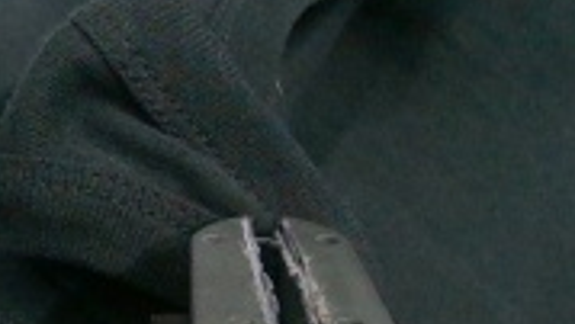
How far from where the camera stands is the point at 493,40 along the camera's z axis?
0.278m

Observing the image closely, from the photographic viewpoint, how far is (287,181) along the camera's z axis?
0.386 feet

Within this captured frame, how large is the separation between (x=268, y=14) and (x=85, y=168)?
79mm

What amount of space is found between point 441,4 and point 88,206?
209 mm

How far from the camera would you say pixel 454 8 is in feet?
0.918

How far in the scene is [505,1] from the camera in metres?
0.299

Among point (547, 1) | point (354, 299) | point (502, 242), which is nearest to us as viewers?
point (354, 299)

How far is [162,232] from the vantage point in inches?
3.87

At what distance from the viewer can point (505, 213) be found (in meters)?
0.225

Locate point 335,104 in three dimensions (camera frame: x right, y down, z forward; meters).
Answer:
(0.014, -0.017, 0.219)

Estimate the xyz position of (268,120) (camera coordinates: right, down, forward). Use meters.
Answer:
(-0.004, -0.007, 0.118)

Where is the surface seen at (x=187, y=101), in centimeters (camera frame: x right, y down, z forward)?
(-1.6, -1.0, 11.2)

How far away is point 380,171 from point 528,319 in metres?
0.060

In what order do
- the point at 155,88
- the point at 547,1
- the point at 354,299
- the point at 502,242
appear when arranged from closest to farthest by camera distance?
the point at 354,299 → the point at 155,88 → the point at 502,242 → the point at 547,1

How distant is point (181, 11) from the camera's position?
4.44 inches

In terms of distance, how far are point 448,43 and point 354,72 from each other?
5.0 centimetres

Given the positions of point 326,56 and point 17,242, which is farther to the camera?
point 326,56

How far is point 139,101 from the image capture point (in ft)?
0.356

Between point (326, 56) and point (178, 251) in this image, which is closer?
point (178, 251)

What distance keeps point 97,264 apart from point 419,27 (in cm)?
19.1

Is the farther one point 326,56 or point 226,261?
point 326,56

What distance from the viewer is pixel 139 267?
98 mm

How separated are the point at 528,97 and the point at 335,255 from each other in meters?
0.191
